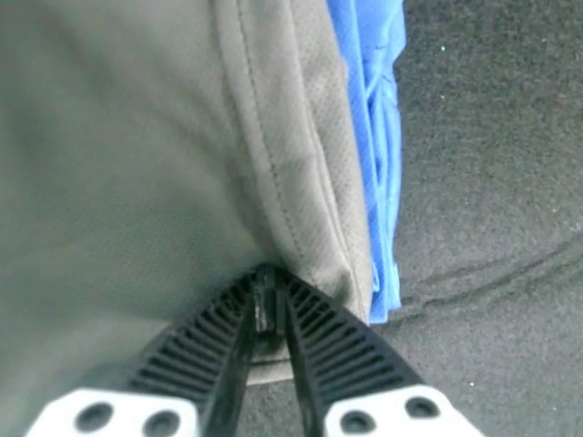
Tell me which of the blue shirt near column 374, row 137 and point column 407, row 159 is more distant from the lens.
point column 407, row 159
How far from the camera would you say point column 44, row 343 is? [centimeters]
The camera is 12.5cm from point column 44, row 343.
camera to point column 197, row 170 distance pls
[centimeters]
Approximately 11.8cm.
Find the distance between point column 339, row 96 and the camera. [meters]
I'd say 0.110m.
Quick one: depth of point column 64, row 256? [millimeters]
122mm.
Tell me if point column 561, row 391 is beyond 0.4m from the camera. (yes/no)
no
